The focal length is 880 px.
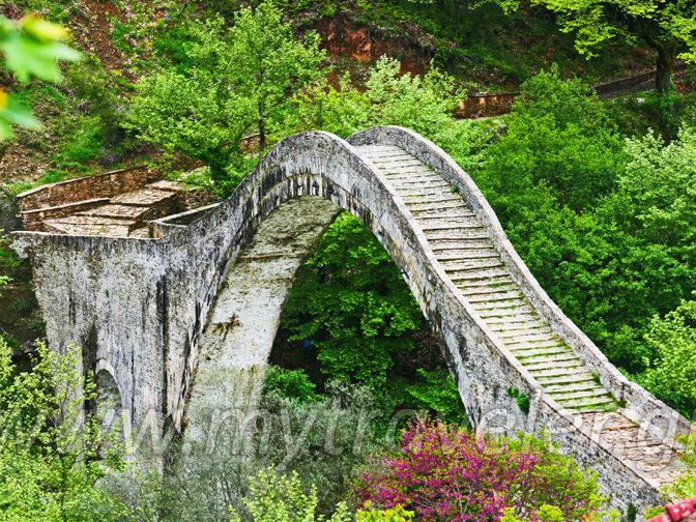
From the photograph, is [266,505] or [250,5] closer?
[266,505]

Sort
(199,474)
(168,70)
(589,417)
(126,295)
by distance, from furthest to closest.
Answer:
1. (168,70)
2. (126,295)
3. (199,474)
4. (589,417)

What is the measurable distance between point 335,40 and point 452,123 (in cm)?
1244

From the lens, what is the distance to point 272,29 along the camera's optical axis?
29357mm

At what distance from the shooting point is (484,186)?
24160 millimetres

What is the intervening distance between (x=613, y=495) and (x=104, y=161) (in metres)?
27.4

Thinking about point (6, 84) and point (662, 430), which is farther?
point (6, 84)

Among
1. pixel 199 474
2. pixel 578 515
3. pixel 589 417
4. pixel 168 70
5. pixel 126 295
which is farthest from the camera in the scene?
pixel 168 70

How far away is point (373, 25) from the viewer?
36252mm

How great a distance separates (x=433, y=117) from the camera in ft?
82.4

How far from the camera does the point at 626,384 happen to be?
13.1m

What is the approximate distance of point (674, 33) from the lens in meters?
29.9

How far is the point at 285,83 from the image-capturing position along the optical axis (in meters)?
29.1

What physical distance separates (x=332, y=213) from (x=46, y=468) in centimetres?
801

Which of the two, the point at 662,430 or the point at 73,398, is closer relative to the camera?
the point at 662,430

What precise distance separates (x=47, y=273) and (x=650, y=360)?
17022 mm

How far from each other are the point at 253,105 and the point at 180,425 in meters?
10.5

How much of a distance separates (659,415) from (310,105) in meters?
17.1

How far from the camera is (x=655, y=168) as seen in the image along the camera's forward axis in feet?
78.8

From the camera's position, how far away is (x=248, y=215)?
1968 cm

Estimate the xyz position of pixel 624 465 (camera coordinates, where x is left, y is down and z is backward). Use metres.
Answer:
(-3.53, 2.61, -11.25)

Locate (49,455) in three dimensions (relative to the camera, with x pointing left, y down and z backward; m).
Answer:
(6.20, 4.03, -18.32)

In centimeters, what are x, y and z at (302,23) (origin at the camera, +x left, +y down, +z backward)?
(187, -988, -3667)
